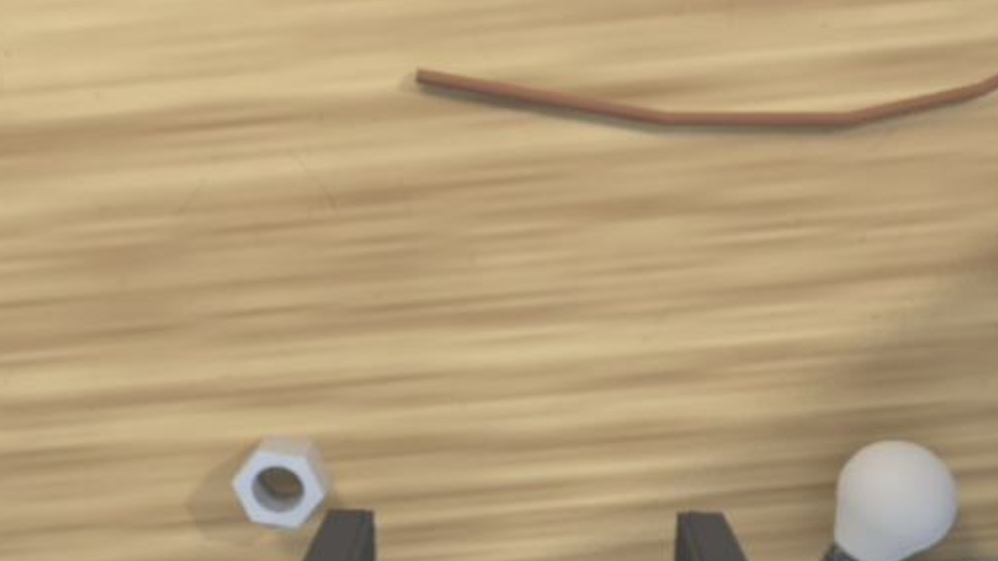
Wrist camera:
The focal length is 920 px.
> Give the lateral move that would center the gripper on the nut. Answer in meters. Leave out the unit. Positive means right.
-0.063
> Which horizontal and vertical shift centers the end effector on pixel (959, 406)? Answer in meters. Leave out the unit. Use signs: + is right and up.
(0.109, 0.009)
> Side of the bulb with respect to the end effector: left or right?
right
